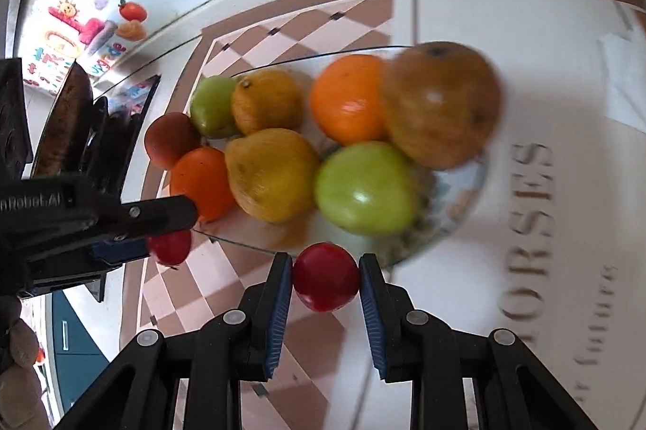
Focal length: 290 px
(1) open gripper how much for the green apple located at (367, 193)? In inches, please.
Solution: 2.2 inches
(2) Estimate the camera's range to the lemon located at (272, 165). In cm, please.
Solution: 16.6 centimetres
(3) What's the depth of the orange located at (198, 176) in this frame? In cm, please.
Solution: 21.1 centimetres
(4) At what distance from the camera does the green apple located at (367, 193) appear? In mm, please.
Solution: 146 millimetres
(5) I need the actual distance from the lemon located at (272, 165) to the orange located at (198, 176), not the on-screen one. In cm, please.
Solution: 8.0 centimetres
